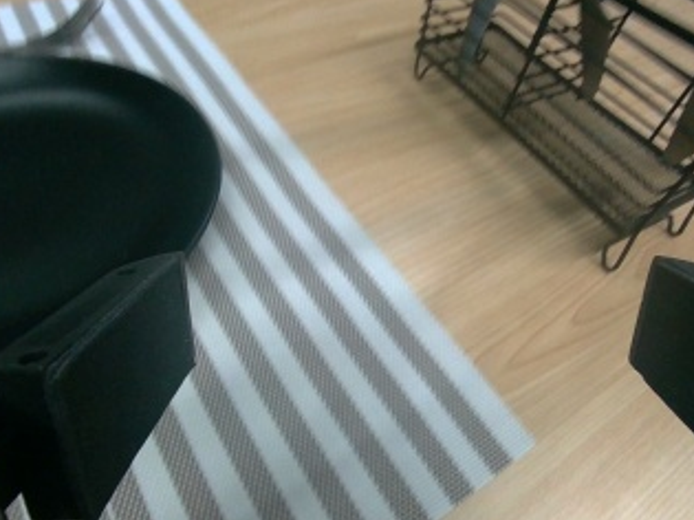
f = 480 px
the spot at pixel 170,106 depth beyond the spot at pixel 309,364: 2.4 inches
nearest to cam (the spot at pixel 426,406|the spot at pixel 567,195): The spot at pixel 426,406
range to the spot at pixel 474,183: 12.0 inches
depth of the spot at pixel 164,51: 14.1 inches
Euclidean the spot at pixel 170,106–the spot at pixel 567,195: 10.0 inches
